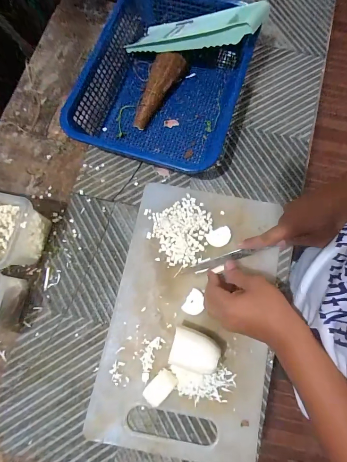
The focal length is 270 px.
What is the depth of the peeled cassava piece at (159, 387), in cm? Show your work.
Edges: (173, 373), (146, 402)
True span: about 5.7 cm
Apparent span = sqrt((173 - 146)^2 + (402 - 373)^2) = 40 px
Distance from the camera = focal length * true span / apparent span = 270 * 5.7 / 40 = 38.5 cm
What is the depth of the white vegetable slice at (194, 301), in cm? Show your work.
Edges: (193, 288), (193, 315)
True span: about 4.5 cm
Apparent span = 315 - 288 = 27 px
Distance from the camera = focal length * true span / apparent span = 270 * 4.5 / 27 = 45.0 cm
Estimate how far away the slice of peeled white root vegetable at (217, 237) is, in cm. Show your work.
Edges: (206, 237), (231, 237)
True span: about 4.2 cm
Apparent span = 231 - 206 = 25 px
Distance from the camera = focal length * true span / apparent span = 270 * 4.2 / 25 = 45.4 cm
